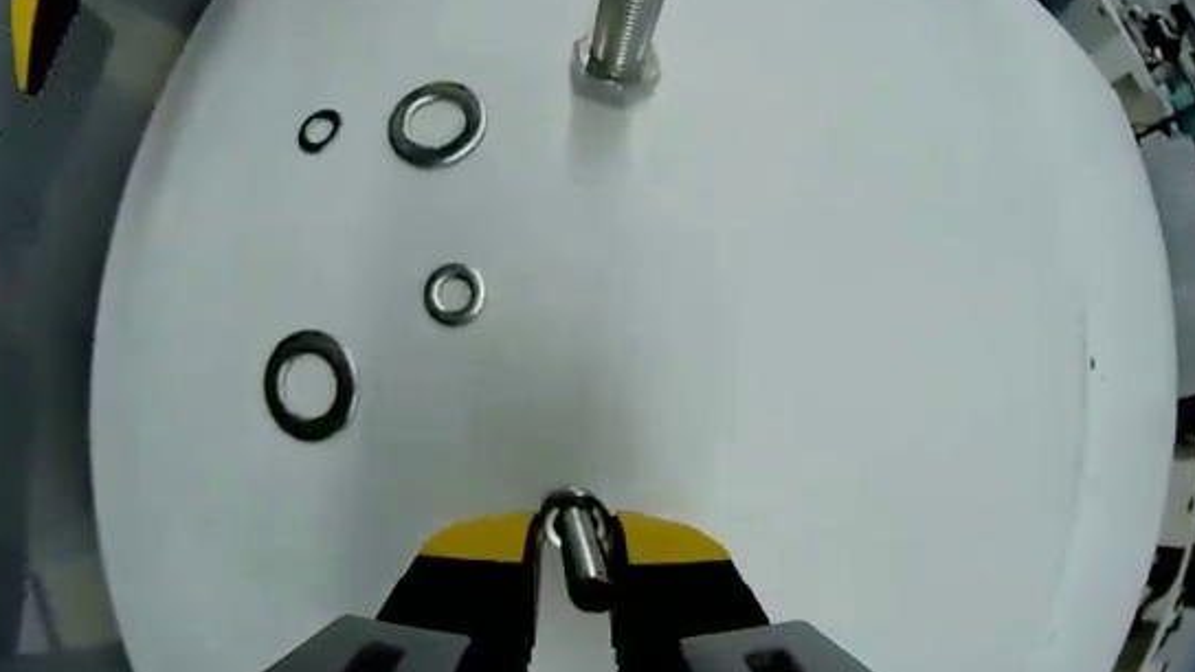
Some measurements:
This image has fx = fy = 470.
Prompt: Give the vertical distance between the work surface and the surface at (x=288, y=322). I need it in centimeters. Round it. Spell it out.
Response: Zero centimetres

